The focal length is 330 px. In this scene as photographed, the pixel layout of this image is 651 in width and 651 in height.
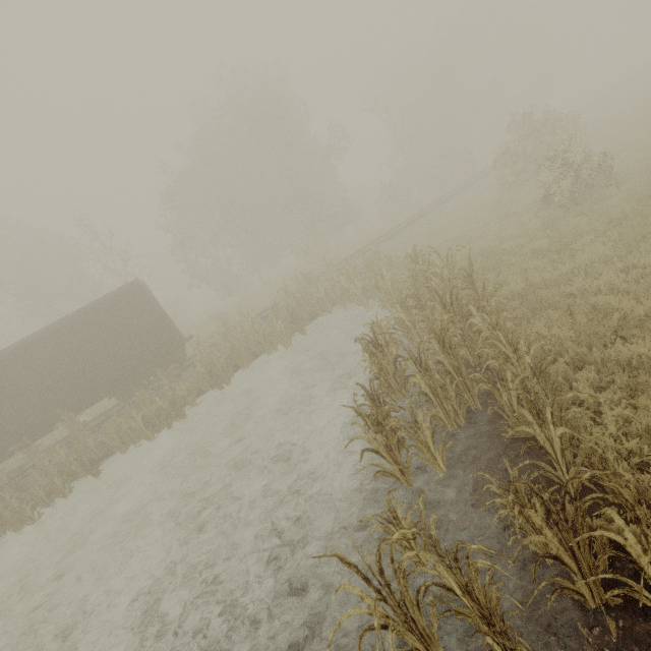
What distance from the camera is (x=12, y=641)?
280 inches

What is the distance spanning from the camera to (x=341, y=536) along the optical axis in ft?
17.0

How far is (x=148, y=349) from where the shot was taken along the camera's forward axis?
15078 millimetres

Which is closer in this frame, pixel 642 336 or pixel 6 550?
pixel 642 336

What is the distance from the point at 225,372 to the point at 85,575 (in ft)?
24.3

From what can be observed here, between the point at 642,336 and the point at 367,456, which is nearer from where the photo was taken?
the point at 642,336

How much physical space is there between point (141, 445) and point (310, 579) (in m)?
11.3

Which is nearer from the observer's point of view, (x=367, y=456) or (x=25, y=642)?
(x=367, y=456)

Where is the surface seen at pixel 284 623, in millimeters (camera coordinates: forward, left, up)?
(4492, 569, -4106)

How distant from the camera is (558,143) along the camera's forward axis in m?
15.8

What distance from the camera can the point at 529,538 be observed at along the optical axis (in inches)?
106

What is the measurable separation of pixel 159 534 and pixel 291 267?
1185 inches

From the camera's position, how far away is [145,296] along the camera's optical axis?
48.7ft

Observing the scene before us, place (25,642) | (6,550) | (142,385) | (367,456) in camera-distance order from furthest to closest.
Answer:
(142,385) → (6,550) → (25,642) → (367,456)

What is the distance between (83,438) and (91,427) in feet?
7.95

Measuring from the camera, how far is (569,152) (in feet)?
37.7

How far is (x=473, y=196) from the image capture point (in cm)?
2059

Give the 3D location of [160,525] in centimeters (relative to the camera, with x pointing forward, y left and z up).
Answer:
(802, 407, -492)

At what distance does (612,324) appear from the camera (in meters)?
5.59

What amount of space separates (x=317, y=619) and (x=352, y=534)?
3.73ft

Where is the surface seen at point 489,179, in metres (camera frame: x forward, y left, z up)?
(21.02, -10.61, 9.42)

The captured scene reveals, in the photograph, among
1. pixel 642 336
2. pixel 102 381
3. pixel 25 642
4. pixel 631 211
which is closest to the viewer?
pixel 642 336
